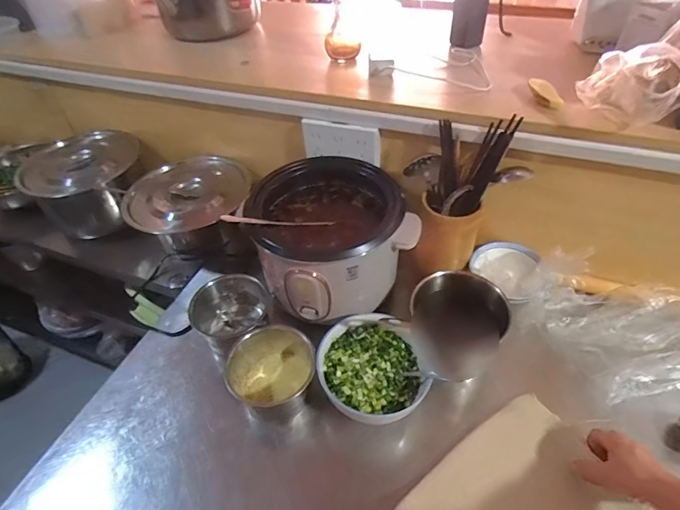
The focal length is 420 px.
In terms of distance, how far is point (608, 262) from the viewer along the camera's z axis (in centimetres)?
79.8

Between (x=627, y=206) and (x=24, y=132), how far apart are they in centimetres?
140.8

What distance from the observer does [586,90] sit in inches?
27.00

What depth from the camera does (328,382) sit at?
0.621m

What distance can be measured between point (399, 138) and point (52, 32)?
3.088 ft

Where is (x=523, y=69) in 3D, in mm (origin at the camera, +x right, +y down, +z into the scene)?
(328, -331, 750)

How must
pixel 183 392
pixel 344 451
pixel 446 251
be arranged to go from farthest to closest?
pixel 446 251 > pixel 183 392 > pixel 344 451

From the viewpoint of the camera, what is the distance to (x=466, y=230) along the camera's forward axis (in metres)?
0.732

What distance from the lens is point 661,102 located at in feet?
1.723

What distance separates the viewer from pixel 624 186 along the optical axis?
0.685 metres

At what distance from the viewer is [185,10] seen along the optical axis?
0.926 meters

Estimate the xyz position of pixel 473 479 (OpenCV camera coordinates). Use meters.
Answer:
(0.181, 0.305, 0.570)

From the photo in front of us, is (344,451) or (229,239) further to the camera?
(229,239)

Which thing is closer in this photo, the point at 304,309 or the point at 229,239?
the point at 304,309

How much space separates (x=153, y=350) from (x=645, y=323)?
0.829 m

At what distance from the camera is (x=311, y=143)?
795 mm

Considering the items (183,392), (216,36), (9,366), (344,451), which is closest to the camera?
(344,451)

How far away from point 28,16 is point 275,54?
60.9 cm

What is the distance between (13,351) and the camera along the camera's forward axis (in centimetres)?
158.9

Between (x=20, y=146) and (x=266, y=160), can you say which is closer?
(x=266, y=160)

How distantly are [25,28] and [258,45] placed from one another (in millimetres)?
575

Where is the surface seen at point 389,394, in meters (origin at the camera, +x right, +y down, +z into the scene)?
(0.073, 0.206, 0.618)

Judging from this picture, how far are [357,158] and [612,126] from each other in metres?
0.400
